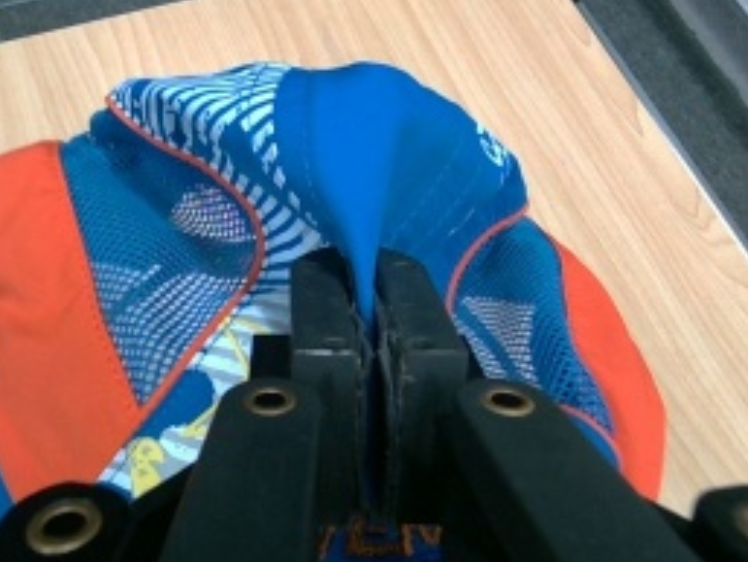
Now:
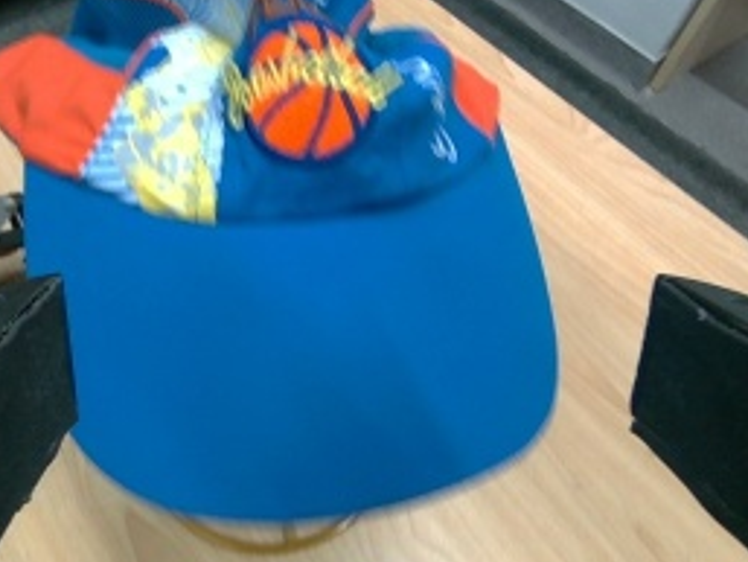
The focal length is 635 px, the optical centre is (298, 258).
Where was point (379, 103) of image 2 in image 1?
out of view
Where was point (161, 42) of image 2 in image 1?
[192, 368]
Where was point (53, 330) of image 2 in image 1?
on the gripper
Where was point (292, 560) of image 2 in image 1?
out of view
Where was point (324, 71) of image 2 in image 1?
out of view
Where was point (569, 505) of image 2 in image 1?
out of view
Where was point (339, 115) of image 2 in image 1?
out of view
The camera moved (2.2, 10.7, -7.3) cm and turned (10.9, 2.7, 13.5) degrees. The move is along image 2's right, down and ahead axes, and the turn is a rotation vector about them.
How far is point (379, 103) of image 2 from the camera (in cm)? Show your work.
Same point in image 1: out of view, so can't triangulate
Depth ≈ 15.5 cm
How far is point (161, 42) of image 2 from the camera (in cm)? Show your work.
Same point in image 1: (192, 368)
Lens distortion: small
Without the rotation = (192, 368) rotated by (-10.9, -2.7, -13.5) degrees = (200, 526)
Disparity in y = 526 - 42 = 484 px
Pixels from centre = 526 - 258 = 268 px
Depth = (focal length × move down - pixels from centre × move ahead) / disparity = (635 × 10.7 - 268 × (-7.3)) / 484 = (6794.5 - (-1956.4)) / 484 = 8750.9 / 484 = 18.1 cm
